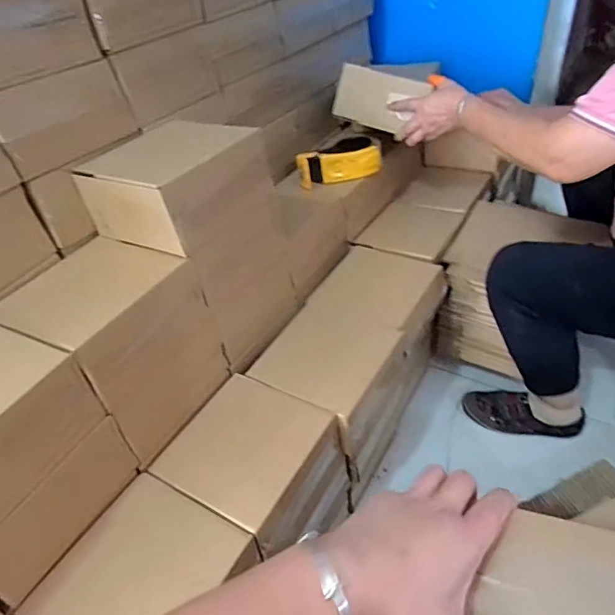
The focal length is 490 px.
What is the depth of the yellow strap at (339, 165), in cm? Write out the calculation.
Edge pixels: (297, 168), (381, 152)
Actual size ≈ 18.1 cm
Apparent size = √((381 - 297)² + (168 - 152)²) = 86 px
Depth = focal length × actual size / apparent size = 490 × 18.1 / 86 = 103.1 cm
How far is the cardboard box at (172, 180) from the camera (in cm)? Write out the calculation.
Edge pixels: (96, 229), (264, 144)
Actual size ≈ 27.7 cm
Apparent size = √((264 - 96)² + (229 - 144)²) = 188 px
Depth = focal length × actual size / apparent size = 490 × 27.7 / 188 = 72.2 cm
